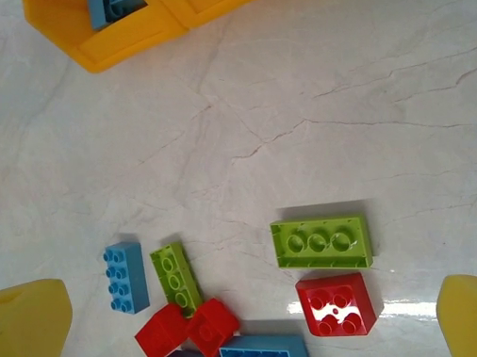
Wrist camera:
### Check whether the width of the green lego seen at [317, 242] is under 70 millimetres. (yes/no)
yes

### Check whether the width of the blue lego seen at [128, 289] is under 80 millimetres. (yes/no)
yes

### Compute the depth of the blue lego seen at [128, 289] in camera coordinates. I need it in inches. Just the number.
13.7

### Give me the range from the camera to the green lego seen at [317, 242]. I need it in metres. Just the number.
0.242

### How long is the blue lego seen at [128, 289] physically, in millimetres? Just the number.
66

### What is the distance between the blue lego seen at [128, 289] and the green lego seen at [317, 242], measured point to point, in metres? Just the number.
0.202

